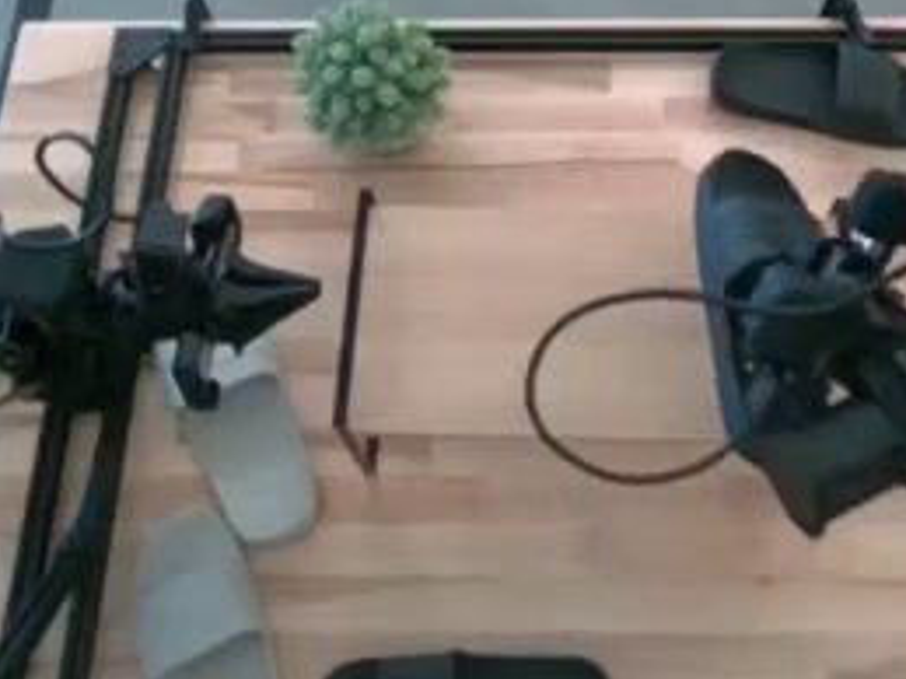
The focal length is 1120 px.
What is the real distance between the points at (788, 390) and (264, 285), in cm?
41.7
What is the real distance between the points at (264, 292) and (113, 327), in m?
0.12
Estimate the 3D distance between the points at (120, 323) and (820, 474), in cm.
54.2
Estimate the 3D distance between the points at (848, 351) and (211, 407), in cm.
46.1
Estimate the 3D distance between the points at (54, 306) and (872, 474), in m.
0.57
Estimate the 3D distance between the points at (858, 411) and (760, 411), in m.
0.12
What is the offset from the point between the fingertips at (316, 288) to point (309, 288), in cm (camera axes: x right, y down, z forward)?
-0.4, -0.1, -0.8
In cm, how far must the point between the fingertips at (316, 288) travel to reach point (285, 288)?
2.5
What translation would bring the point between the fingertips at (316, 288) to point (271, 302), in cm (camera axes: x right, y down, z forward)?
-3.2, 1.0, -1.6
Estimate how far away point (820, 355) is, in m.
0.67
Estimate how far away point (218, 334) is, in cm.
85.3
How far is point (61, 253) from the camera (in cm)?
78.6
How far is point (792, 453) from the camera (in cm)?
60.4
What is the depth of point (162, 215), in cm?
83.2
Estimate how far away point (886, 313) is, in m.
0.67
